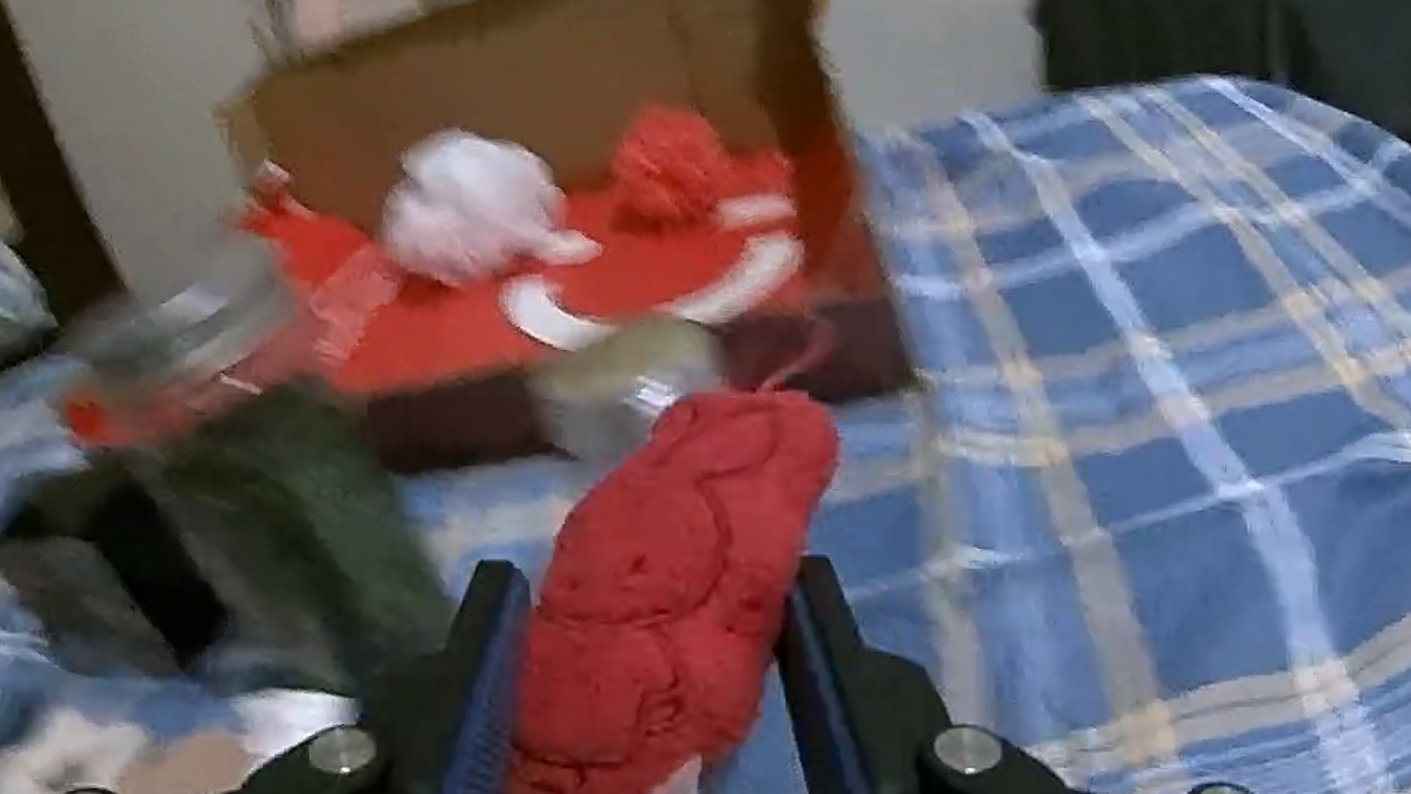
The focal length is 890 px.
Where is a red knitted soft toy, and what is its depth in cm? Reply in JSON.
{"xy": [675, 600], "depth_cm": 10.6}
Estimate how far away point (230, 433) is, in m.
0.179
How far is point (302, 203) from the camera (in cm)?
55.6
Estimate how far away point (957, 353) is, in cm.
29.4
